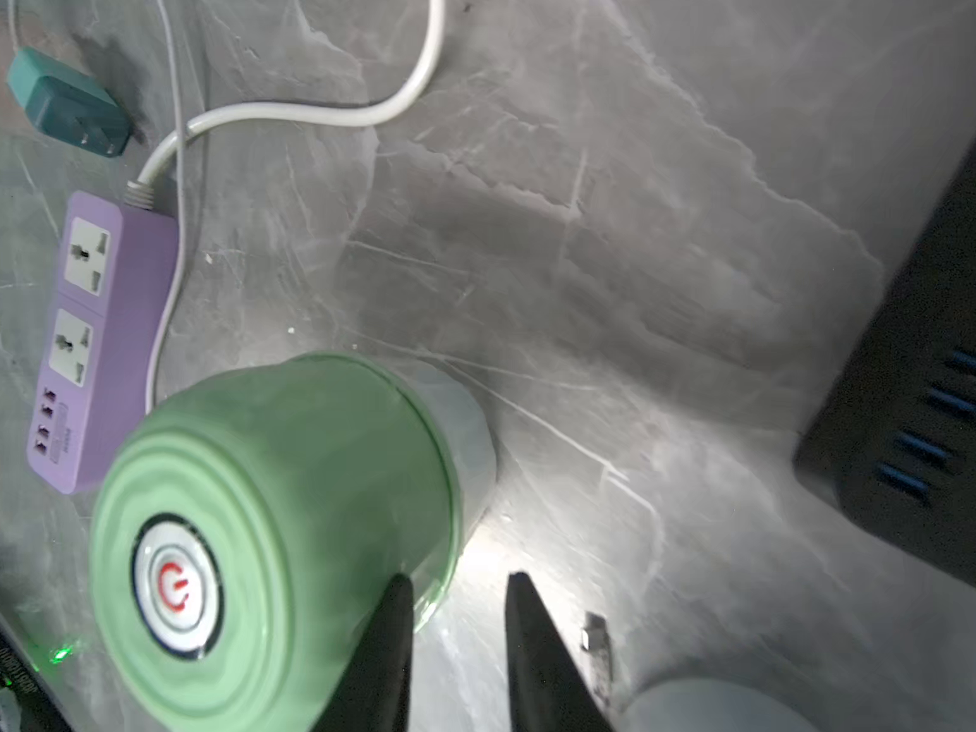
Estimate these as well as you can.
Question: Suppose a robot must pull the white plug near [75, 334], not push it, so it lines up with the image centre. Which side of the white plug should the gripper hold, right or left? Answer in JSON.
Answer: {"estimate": "right"}

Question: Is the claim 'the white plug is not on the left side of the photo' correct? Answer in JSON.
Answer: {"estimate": "no"}

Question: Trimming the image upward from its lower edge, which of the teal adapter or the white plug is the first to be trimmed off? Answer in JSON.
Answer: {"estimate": "the white plug"}

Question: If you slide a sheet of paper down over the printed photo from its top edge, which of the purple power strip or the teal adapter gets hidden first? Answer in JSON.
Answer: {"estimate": "the teal adapter"}

